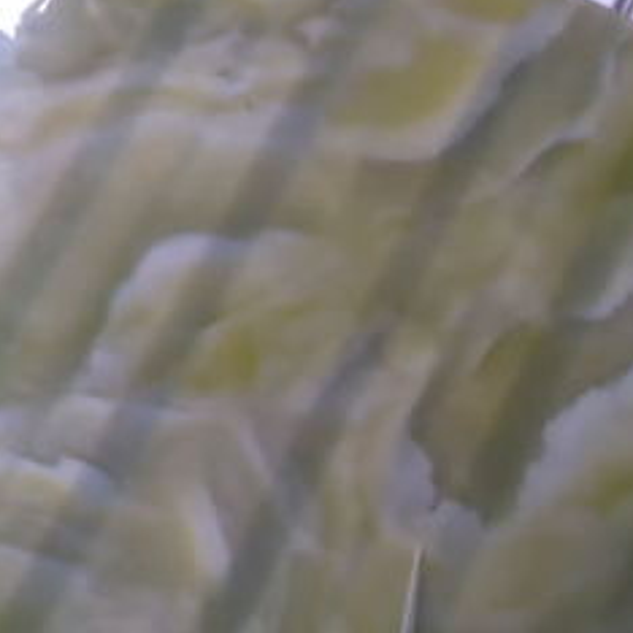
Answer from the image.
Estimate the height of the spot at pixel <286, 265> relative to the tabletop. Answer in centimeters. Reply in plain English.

It's 0.0 cm up.

